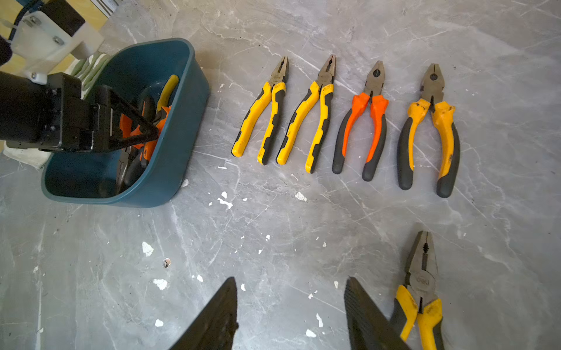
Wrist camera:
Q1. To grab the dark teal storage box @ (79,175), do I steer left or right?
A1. left

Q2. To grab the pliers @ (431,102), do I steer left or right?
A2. right

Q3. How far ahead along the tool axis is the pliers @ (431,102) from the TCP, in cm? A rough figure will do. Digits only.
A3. 19

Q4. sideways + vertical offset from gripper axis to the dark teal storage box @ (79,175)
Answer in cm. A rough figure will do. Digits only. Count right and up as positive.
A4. [-29, -3]

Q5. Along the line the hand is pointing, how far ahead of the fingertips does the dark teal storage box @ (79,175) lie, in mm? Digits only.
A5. 178

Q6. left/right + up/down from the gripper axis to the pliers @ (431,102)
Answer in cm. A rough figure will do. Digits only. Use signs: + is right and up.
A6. [18, 6]

